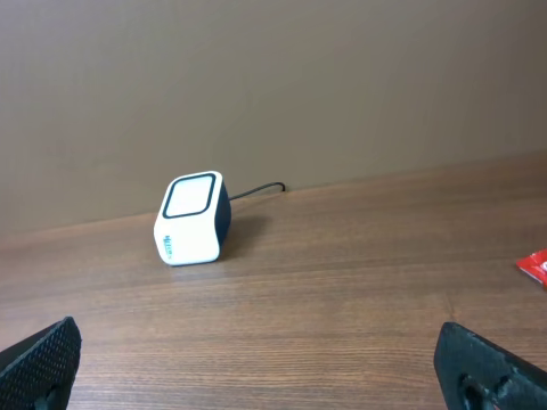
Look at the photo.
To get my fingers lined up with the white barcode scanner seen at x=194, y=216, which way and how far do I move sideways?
Left by 8.6 centimeters
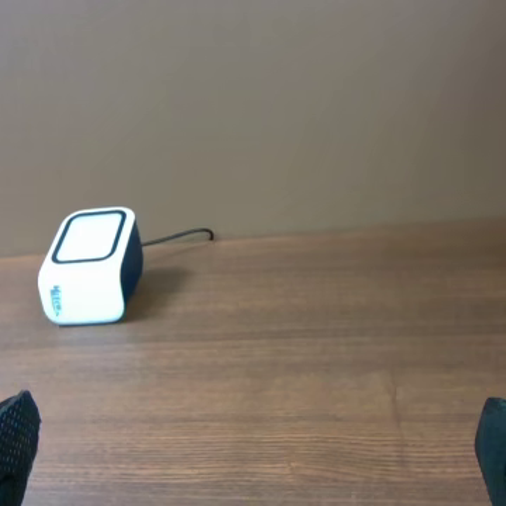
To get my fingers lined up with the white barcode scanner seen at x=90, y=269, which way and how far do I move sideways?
Left by 17.3 centimeters
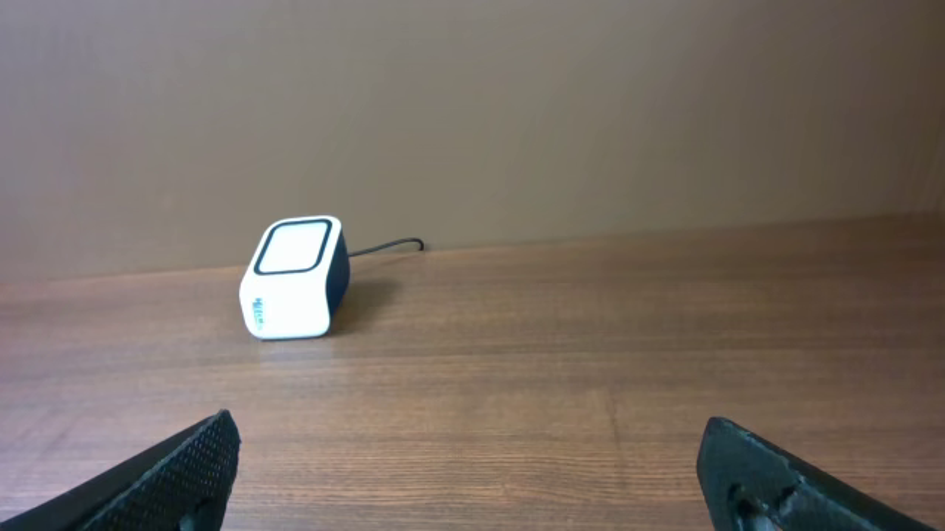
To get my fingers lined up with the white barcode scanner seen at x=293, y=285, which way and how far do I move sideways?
Left by 17.2 centimeters
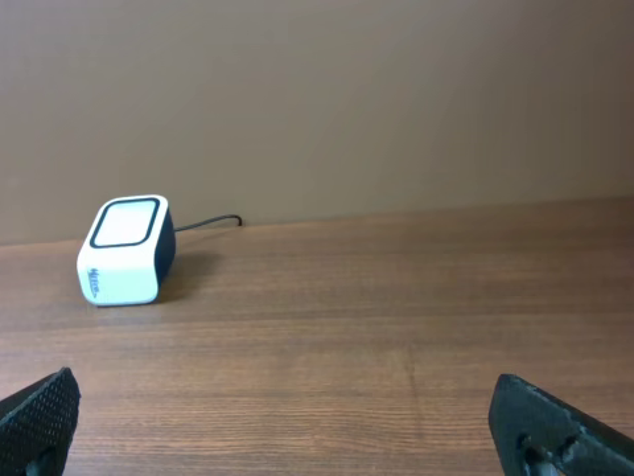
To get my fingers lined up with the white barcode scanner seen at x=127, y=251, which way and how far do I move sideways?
Left by 17.3 centimeters
